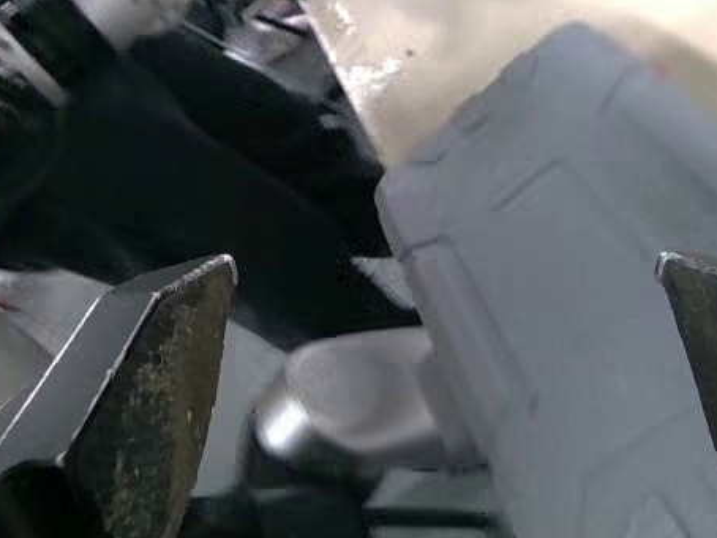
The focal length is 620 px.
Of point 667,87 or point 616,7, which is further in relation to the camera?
point 616,7

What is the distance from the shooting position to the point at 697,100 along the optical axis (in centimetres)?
21.7

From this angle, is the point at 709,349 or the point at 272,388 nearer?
the point at 709,349

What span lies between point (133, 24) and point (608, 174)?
27.0 centimetres

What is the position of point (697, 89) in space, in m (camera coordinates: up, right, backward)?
(0.067, 0.126, -0.219)

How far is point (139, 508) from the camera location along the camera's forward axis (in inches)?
2.62

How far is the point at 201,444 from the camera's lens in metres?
0.08

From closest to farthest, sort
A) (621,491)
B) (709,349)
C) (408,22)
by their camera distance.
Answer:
(709,349)
(621,491)
(408,22)

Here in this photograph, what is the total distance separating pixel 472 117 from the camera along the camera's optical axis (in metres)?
0.28

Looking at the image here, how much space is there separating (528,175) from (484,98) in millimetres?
55

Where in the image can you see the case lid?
(623,317)

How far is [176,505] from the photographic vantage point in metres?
0.07

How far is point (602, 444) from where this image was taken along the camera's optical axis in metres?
0.19

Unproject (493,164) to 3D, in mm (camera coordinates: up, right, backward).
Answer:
(45, 58, -260)

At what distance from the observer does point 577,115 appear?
0.781 feet

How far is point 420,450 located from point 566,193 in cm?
27.0

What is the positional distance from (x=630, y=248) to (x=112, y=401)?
18.0 centimetres

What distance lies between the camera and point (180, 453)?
0.07 m
